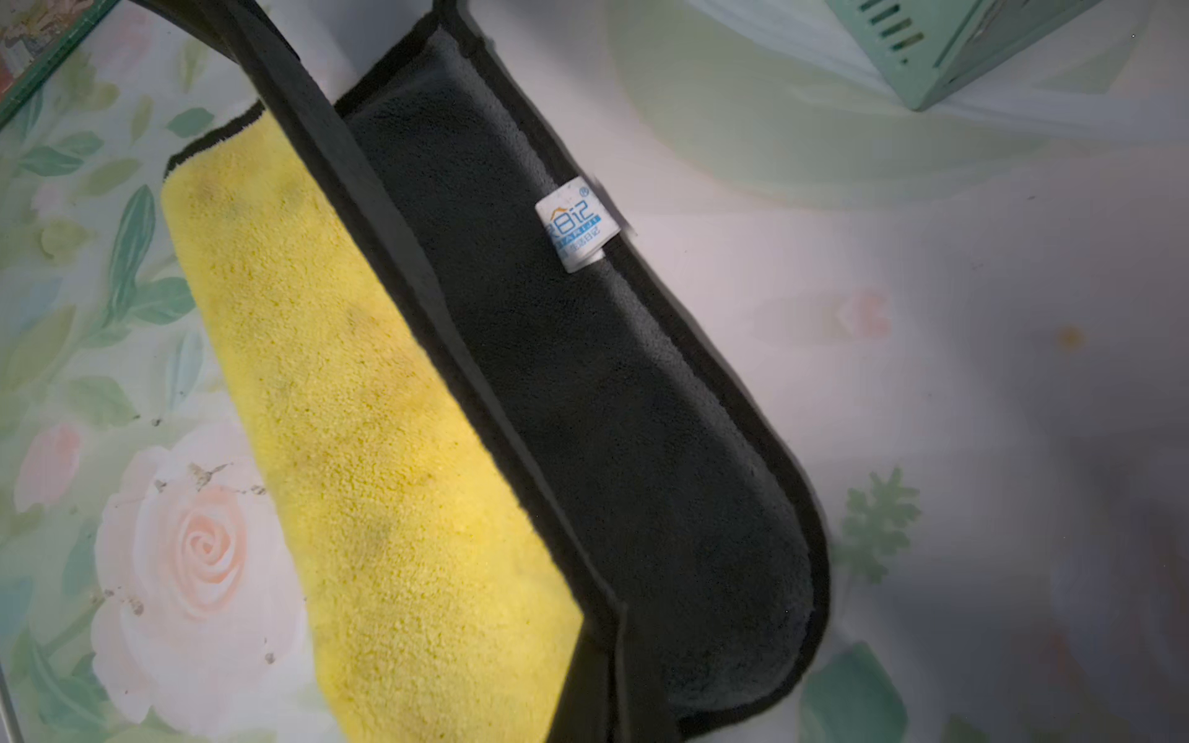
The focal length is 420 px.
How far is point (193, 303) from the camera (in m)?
0.197
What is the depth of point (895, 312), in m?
0.145
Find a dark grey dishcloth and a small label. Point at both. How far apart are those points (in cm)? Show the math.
Dark grey dishcloth: at (670, 496), depth ≈ 14.7 cm
Small label: at (571, 212), depth ≈ 16.1 cm
Offset in the image plane ≈ 10.5 cm
Depth offset = 16.1 − 14.7 = 1.4 cm
Distance = √(offset in the image plane² + depth offset²) = √(10.5² + 1.4²) = 10.6 cm
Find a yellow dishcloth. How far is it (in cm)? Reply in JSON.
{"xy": [443, 610], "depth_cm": 14.7}
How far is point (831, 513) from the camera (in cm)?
13.9
